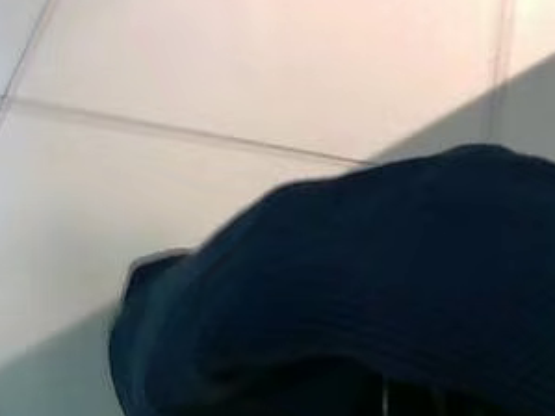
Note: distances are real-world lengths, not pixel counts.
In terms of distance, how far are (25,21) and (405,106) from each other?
0.472m

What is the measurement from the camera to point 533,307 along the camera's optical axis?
7.3 cm

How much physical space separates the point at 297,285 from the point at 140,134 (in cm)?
82.7

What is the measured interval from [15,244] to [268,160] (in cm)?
28.4

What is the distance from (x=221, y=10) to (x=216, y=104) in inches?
5.15

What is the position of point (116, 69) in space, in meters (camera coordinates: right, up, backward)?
(-0.185, 0.160, -0.933)

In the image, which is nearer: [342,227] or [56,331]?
[342,227]

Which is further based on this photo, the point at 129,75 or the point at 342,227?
the point at 129,75

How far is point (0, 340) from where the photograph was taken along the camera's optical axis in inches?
32.13

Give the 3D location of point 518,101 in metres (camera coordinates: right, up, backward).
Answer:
(0.281, 0.125, -0.862)

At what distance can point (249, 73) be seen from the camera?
2.983ft

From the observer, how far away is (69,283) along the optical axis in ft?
2.735

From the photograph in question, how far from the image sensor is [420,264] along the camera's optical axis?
0.079 metres

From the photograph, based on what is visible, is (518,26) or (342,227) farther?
(518,26)

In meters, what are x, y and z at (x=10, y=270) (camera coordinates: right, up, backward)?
(-0.279, -0.068, -0.847)

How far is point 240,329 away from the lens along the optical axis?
0.090m

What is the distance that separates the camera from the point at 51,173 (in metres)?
0.887

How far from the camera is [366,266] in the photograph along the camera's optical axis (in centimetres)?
8.2

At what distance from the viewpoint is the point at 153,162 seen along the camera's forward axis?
0.877 meters

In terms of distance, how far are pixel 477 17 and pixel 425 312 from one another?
2.979 feet
